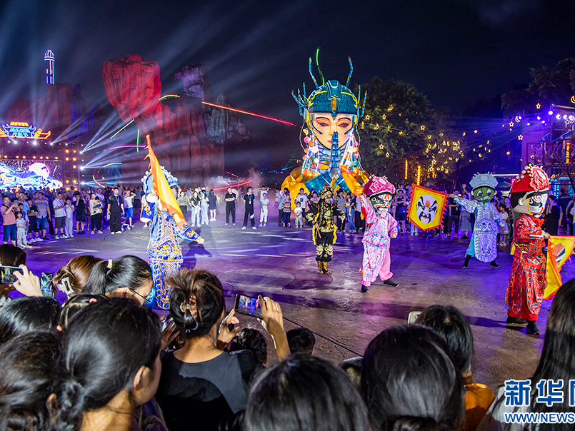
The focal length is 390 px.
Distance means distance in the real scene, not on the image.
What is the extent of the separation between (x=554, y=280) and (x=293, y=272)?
4.92 m

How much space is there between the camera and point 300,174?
11.6 metres

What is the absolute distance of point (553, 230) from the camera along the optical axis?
10985mm

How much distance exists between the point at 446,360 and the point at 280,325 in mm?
888

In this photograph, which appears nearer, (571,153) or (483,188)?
(483,188)

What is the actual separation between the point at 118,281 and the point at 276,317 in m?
1.56

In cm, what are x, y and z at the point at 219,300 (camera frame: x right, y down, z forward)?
(-37, 47, 212)

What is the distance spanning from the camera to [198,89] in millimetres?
41415

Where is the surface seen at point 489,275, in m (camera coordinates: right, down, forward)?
(4.39, 1.29, 8.41)

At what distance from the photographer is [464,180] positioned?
42824mm

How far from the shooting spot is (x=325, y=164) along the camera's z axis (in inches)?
441

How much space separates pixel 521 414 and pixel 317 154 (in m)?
9.79

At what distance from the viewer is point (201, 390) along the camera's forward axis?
6.25 feet

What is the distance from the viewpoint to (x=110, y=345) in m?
1.39

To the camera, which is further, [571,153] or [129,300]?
[571,153]

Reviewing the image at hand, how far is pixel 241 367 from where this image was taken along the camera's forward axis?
1.96 m

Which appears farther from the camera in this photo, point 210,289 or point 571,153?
point 571,153

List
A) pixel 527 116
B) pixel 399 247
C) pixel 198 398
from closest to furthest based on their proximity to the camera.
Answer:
pixel 198 398
pixel 399 247
pixel 527 116

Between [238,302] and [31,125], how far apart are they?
4064 centimetres

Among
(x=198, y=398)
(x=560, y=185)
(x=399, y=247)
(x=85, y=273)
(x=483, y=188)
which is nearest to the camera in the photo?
(x=198, y=398)

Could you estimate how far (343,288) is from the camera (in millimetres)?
7374

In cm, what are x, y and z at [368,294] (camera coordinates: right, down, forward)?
(146, 142, 699)

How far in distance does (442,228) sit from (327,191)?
807cm
